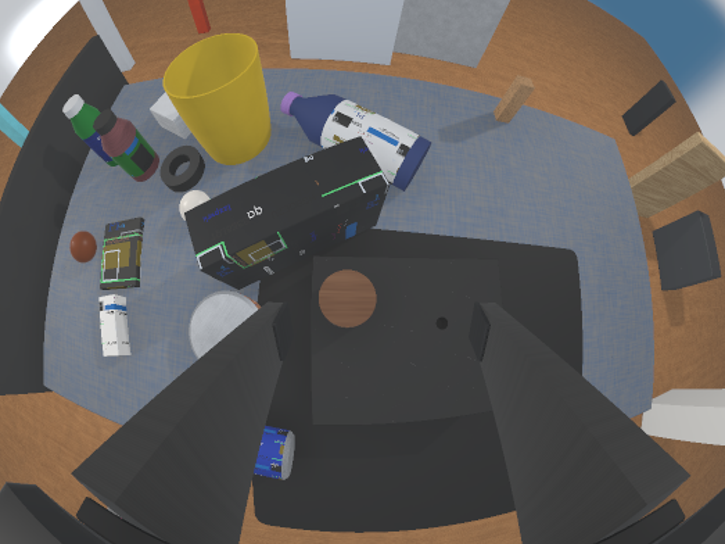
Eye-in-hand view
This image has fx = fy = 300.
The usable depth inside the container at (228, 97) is 0.13 m.
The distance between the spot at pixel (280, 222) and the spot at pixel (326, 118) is 0.15 m.
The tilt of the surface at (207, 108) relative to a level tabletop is 89°.
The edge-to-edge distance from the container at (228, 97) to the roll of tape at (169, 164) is 0.01 m.
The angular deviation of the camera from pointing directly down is 13°.
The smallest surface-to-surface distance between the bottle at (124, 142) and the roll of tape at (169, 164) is 0.02 m.
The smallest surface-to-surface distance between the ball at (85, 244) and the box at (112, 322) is 0.06 m.
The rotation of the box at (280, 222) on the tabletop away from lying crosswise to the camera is 27°.
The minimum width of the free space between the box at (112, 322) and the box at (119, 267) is 0.01 m.
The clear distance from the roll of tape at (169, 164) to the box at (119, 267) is 0.05 m.
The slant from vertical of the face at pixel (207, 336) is 90°.
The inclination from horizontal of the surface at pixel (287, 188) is 0°.
